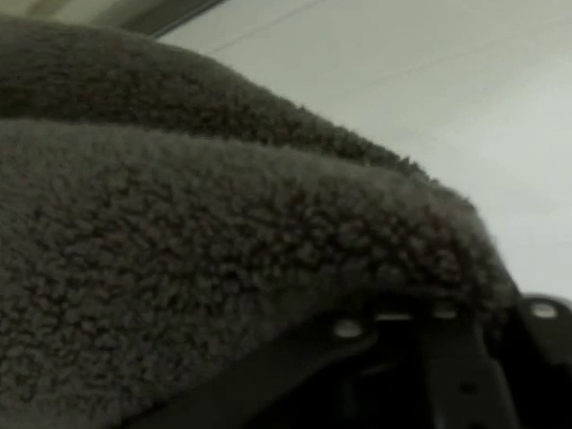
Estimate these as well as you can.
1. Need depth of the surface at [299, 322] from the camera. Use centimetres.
12
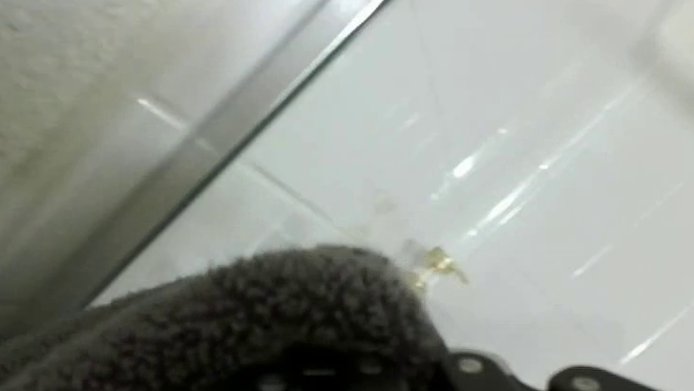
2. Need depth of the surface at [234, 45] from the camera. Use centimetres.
26
